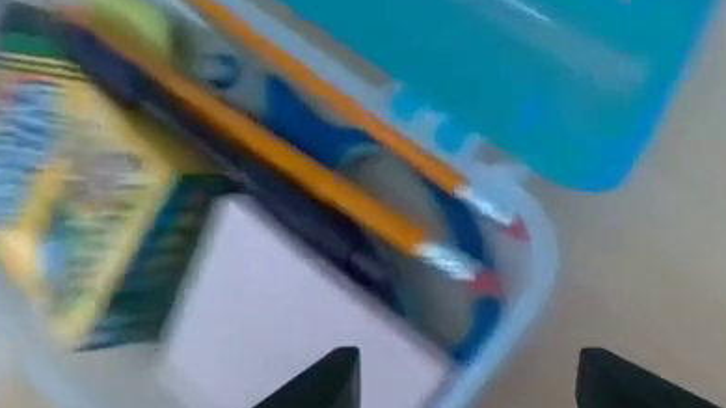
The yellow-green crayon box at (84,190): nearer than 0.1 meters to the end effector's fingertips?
No.
